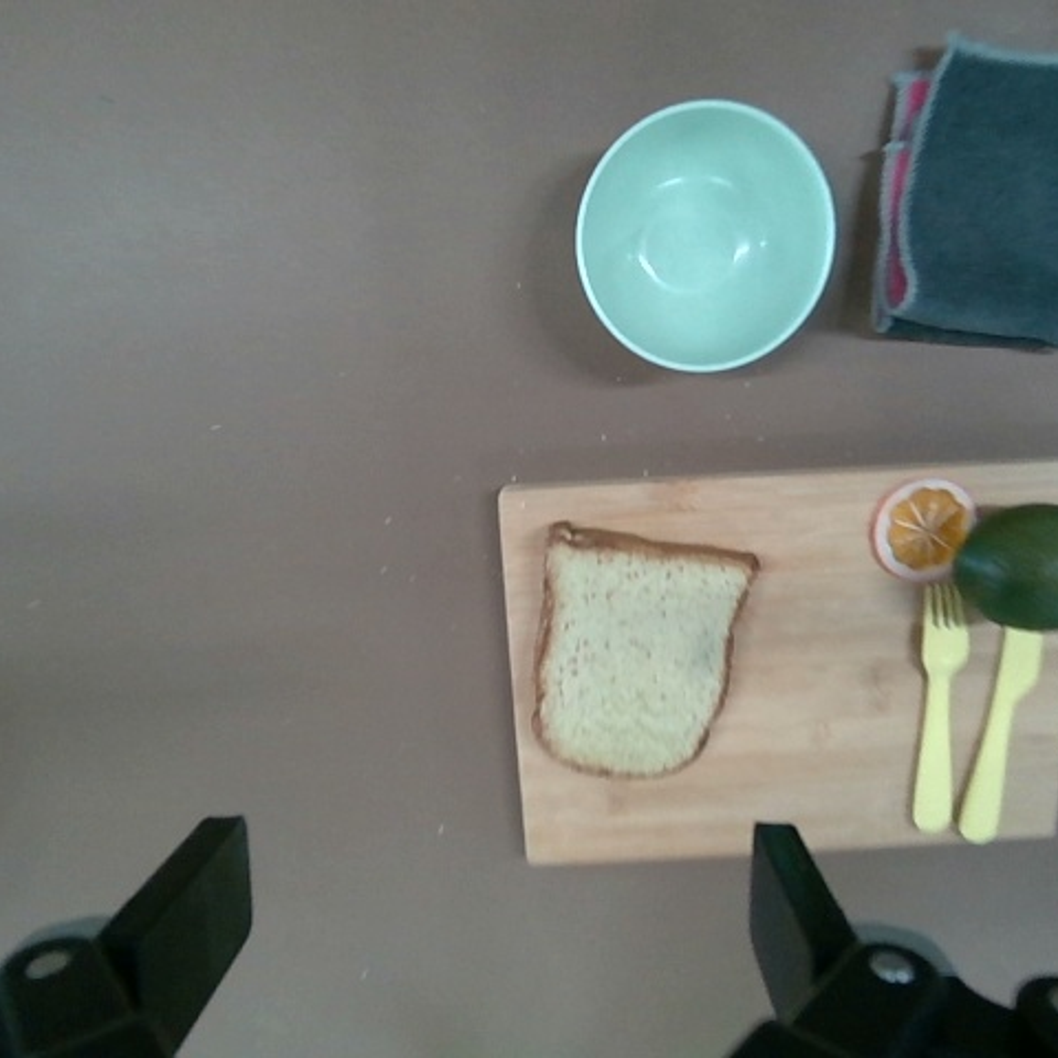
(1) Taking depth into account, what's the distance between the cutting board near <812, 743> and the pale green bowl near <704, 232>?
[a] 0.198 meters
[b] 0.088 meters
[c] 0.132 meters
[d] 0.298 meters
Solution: d
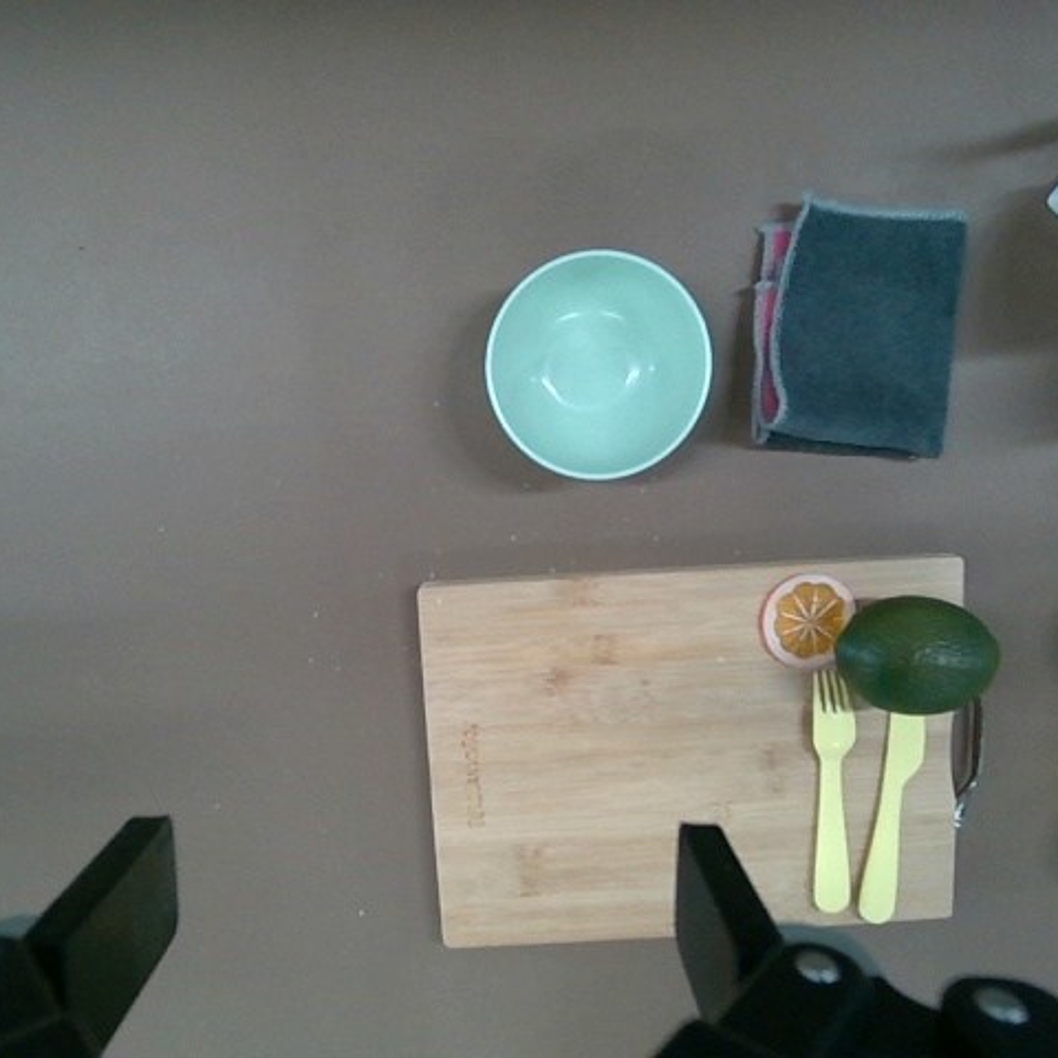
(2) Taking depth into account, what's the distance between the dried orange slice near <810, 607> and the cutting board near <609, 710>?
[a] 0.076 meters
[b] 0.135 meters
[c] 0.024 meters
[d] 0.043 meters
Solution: b
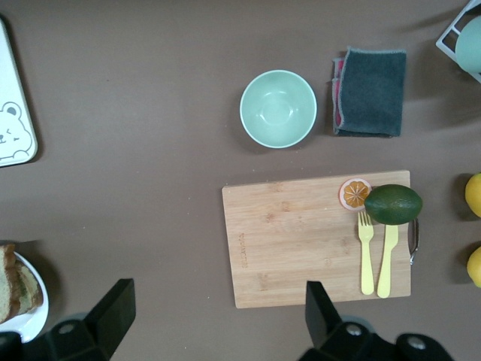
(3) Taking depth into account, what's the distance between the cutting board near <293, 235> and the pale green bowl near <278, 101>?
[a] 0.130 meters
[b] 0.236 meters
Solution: b
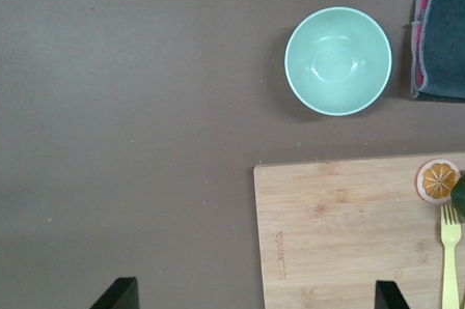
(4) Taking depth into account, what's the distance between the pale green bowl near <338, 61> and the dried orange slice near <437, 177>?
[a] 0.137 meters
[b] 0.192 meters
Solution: b
